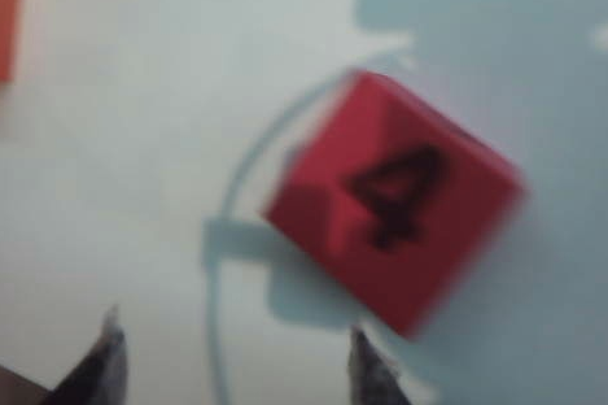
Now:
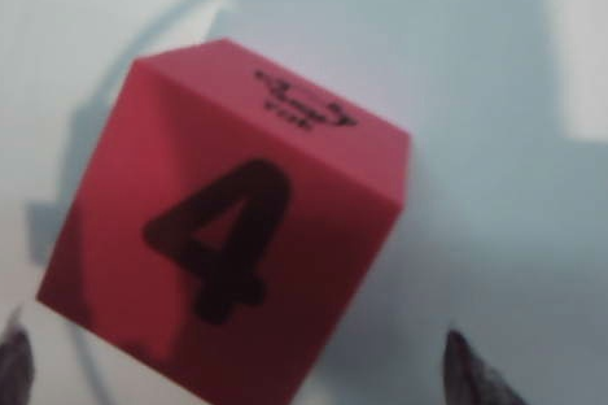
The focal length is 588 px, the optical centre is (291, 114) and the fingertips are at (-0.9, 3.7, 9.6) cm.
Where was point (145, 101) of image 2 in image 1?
[367, 99]
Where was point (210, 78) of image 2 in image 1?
[402, 96]
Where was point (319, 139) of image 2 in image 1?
[468, 142]
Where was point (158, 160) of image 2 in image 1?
[367, 138]
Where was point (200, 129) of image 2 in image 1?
[398, 122]
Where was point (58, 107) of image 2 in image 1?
[258, 110]
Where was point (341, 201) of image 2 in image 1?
[478, 180]
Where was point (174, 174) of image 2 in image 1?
[376, 148]
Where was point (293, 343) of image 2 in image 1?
[429, 270]
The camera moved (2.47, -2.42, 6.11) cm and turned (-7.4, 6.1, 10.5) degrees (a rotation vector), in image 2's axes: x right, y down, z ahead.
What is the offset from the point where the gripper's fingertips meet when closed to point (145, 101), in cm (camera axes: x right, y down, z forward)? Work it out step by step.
Match in image 1: (367, 99)
Lens distortion: small
Without the rotation = (367, 99) rotated by (7.4, -6.1, -10.5) degrees = (294, 15)
Parallax in x = 294 - 145 = 149 px
Pixels from centre = 294 - 291 = 3 px
Depth = (focal length · move right - pixels from centre · move ahead) / parallax = (588 · 2.47 - 3 · 6.11) / 149 = (1452.36 - 18.33) / 149 = 1434.03 / 149 = 9.6 cm
Right of the camera = (x - centre x) · depth / focal length = (145 - 291) · 9.6 / 588 = -2.4 cm
Down from the camera = (y - centre y) · depth / focal length = (101 - 114) · 9.6 / 588 = -0.2 cm
Offset = (right, down, depth) - fingertips = (-2.4, -0.2, 9.6) - (-0.9, 3.7, 9.6) = (-1.5, -3.9, 0.0) cm
Between the fingers? no
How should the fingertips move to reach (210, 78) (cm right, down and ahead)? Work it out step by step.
Match in image 1: (402, 96)
Lens distortion: small
Without the rotation = (402, 96) rotated by (7.4, -6.1, -10.5) degrees = (328, 6)
Parallax in x = 328 - 210 = 118 px
Pixels from centre = 328 - 291 = 37 px
Depth = (focal length · move right - pixels from centre · move ahead) / parallax = (588 · 2.47 - 37 · 6.11) / 118 = (1452.36 - 226.07) / 118 = 1226.29 / 118 = 10.4 cm
Right of the camera = (x - centre x) · depth / focal length = (210 - 291) · 10.4 / 588 = -1.4 cm
Down from the camera = (y - centre y) · depth / focal length = (78 - 114) · 10.4 / 588 = -0.6 cm
Offset = (right, down, depth) - fingertips = (-1.4, -0.6, 10.4) - (-0.9, 3.7, 9.6) = (-0.5, -4.3, 0.8) cm
Between the fingers? no
